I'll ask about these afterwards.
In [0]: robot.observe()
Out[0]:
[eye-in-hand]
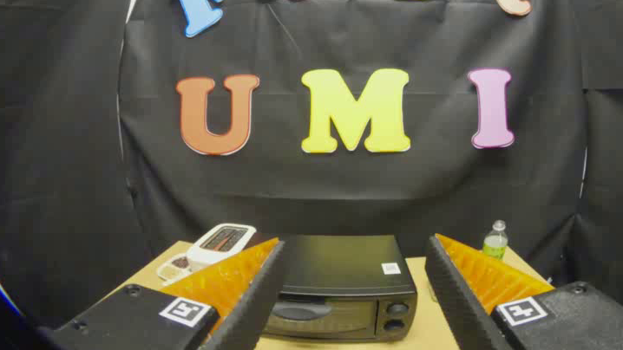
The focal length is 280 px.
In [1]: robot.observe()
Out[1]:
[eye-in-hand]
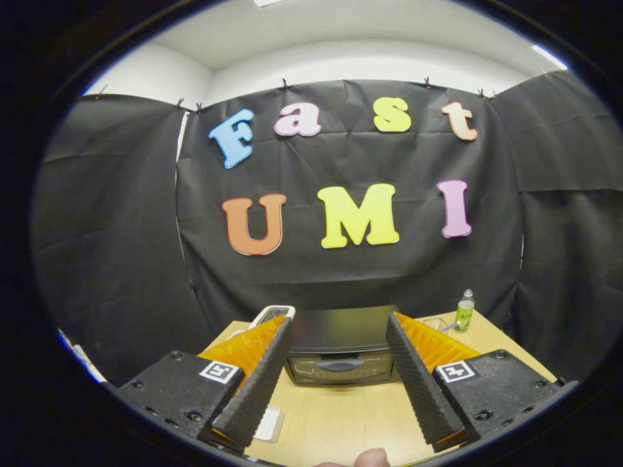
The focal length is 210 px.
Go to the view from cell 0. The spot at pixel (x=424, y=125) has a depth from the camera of 33 in.
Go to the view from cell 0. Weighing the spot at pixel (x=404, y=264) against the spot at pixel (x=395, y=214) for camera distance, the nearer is the spot at pixel (x=404, y=264).
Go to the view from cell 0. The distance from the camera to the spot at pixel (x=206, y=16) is 33 in.
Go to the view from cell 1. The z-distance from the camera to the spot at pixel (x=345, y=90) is 35 in.
